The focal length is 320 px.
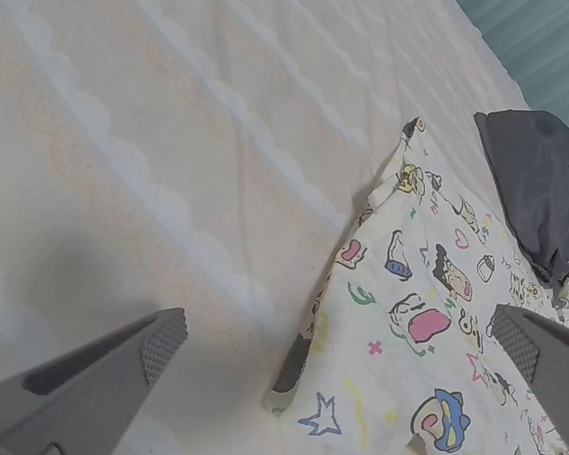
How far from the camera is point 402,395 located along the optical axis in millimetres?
175

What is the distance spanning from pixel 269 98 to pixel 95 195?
0.424 ft

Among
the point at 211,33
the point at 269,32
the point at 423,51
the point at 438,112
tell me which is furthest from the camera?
the point at 423,51

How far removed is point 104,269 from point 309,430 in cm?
11.3

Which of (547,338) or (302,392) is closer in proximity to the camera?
(547,338)

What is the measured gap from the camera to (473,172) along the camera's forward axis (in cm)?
38.1

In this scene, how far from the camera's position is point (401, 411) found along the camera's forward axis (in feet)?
0.559

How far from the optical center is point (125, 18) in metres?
0.160

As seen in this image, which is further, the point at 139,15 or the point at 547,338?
the point at 139,15

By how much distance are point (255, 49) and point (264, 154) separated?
0.088 m

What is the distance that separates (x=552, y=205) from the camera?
1.219 ft

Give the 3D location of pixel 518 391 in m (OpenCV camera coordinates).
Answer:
(0.215, 0.172, 0.257)

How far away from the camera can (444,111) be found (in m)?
0.391

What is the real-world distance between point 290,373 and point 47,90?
176mm

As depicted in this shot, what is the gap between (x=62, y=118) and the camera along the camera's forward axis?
0.131m

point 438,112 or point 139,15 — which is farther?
point 438,112

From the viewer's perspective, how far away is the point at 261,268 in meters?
0.171

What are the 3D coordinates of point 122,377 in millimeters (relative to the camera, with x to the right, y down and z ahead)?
(-38, 36, 73)

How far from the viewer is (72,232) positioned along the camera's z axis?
0.124 metres

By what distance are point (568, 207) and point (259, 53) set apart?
472 millimetres

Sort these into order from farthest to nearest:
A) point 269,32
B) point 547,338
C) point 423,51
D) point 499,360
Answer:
point 423,51
point 499,360
point 269,32
point 547,338

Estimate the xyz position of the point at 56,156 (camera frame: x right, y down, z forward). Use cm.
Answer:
(-10.0, -2.6, 12.6)

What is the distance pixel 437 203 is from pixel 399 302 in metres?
0.136
